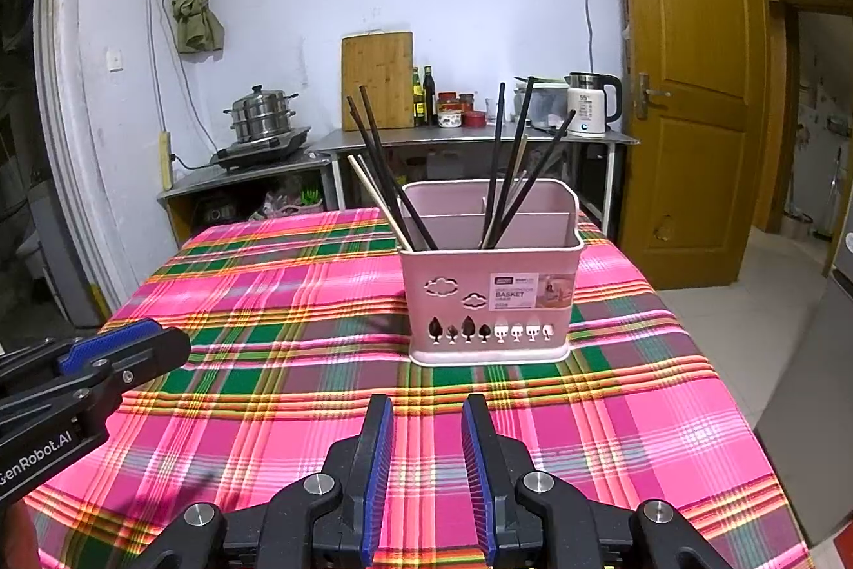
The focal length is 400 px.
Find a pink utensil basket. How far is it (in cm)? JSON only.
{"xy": [514, 290], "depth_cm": 31.3}
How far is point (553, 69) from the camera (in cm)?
149.6
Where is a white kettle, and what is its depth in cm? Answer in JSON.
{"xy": [585, 98], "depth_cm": 116.7}
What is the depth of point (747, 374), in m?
1.18
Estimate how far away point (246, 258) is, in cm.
59.4
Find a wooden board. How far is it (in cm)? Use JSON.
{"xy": [374, 60], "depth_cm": 145.8}
